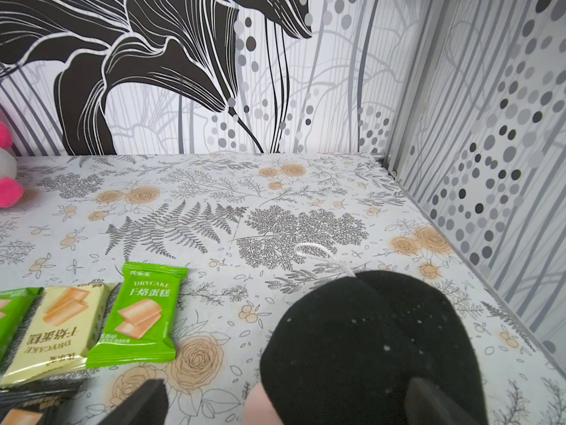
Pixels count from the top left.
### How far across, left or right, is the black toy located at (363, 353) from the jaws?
Best guess: 2.9 cm to the right.

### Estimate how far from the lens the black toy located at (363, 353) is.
Estimated at 10.6 cm.

